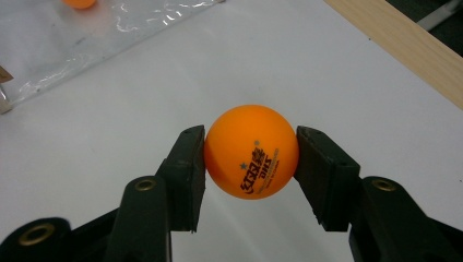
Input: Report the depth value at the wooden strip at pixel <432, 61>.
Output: around 28.2 cm
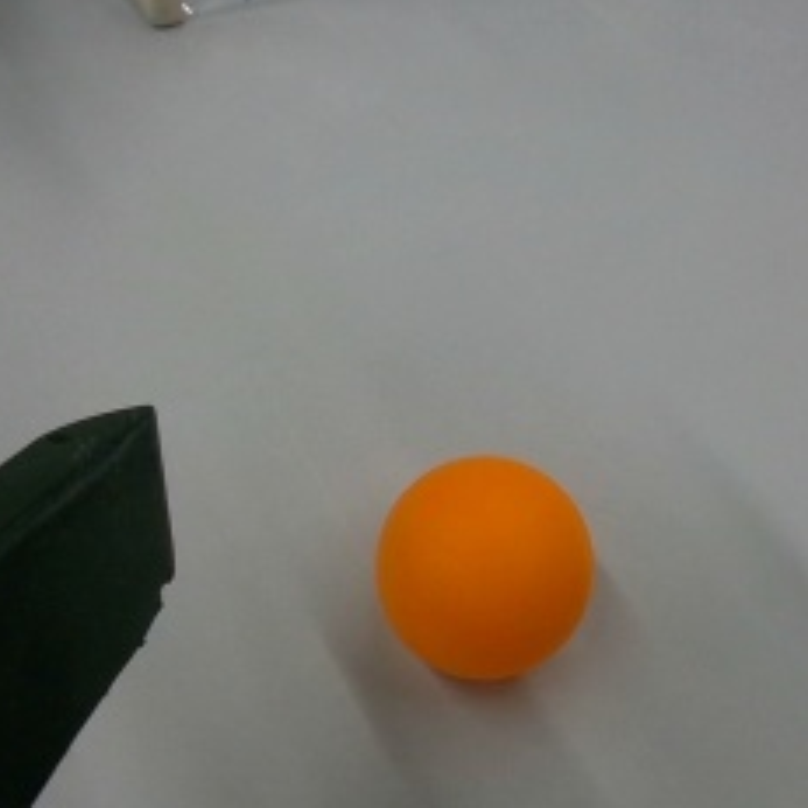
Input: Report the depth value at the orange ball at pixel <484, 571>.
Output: around 12.4 cm
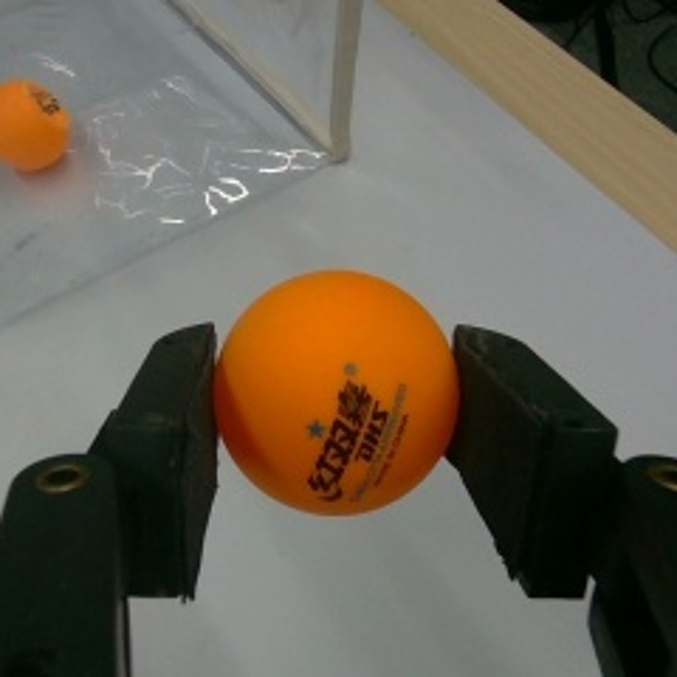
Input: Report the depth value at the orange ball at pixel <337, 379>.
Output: around 7.2 cm
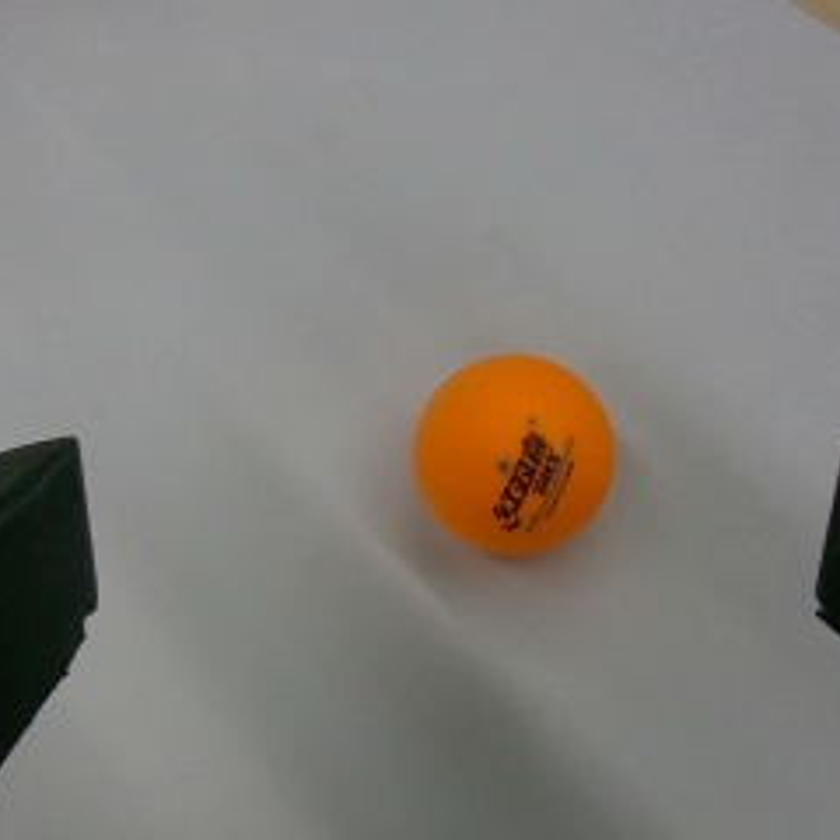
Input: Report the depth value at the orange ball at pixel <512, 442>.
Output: around 13.5 cm
